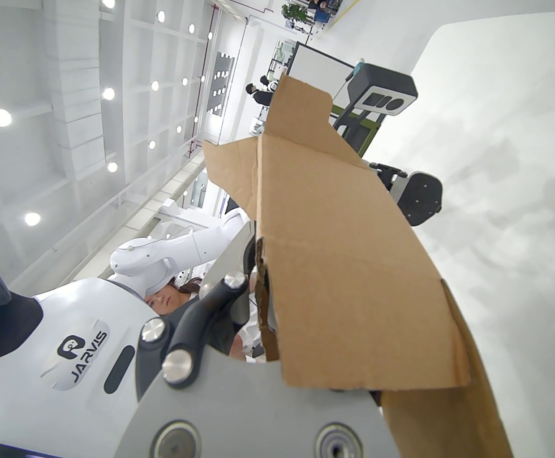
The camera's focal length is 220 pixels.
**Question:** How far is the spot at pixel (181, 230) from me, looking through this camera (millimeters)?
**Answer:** around 5417 mm

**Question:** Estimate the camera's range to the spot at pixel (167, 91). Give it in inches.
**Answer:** around 198.6 in

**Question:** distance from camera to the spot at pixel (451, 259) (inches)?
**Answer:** around 11.2 in

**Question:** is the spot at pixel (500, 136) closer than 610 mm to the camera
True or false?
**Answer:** true

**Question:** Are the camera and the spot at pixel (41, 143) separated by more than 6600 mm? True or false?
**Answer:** false

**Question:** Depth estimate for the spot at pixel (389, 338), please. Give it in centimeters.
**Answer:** around 6.4 cm

